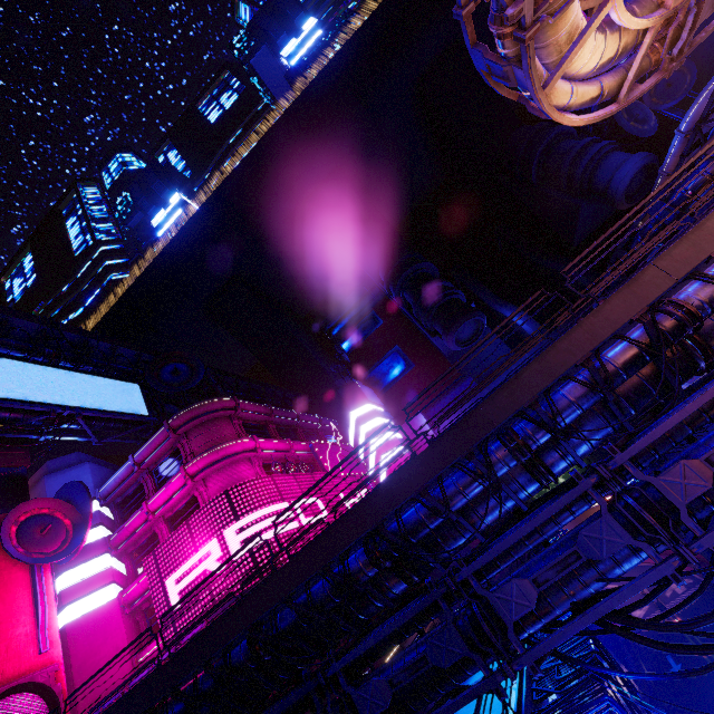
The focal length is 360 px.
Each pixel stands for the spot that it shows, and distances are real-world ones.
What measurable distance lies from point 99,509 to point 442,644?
34.6m

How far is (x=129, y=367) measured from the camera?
35844 mm

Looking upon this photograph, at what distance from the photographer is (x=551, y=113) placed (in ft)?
31.2

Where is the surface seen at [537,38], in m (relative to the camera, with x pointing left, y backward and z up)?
(-4.35, -8.62, 7.69)

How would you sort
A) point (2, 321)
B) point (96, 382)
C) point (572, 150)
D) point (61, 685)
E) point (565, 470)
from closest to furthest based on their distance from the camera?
point (565, 470) → point (61, 685) → point (2, 321) → point (96, 382) → point (572, 150)

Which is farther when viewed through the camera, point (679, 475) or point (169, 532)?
point (169, 532)

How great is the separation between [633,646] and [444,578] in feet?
132

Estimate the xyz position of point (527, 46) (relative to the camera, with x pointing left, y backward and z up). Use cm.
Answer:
(-363, -762, 664)

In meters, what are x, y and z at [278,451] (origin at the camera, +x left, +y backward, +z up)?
(7.50, -34.06, -8.99)

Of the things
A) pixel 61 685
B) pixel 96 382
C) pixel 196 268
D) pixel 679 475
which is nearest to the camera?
pixel 679 475

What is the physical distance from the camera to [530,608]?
8.98 meters

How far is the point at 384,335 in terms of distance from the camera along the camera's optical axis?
63156 millimetres

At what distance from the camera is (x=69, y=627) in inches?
1030

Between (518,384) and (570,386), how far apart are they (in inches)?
65.1

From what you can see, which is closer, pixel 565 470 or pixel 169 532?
pixel 565 470

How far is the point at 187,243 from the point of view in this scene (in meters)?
60.8

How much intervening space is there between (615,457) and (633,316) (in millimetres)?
3614

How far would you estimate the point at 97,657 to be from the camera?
25.5m

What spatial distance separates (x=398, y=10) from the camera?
52719mm

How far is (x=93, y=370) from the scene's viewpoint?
32750 mm

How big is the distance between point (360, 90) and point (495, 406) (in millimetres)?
60350

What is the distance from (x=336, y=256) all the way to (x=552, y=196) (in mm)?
38656

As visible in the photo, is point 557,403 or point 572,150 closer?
point 557,403
